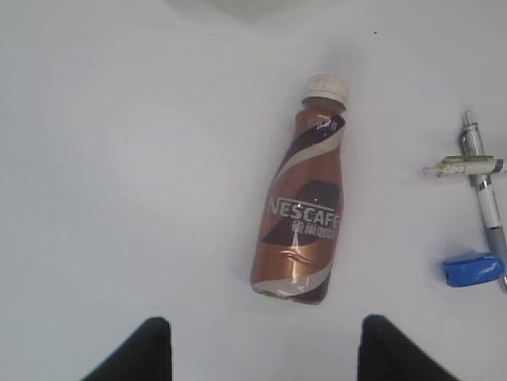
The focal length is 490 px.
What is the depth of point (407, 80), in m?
0.397
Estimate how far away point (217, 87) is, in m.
0.393
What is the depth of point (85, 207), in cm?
38.8
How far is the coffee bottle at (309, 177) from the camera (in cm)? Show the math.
Physical size: about 16.3 cm
Opposite edges: (286, 297), (329, 75)
Size in pixels = sqrt((329 - 286)^2 + (297 - 75)^2) = 226 px
Distance from the camera = focal length * physical size / size in pixels = 490 * 16.3 / 226 = 35.3 cm
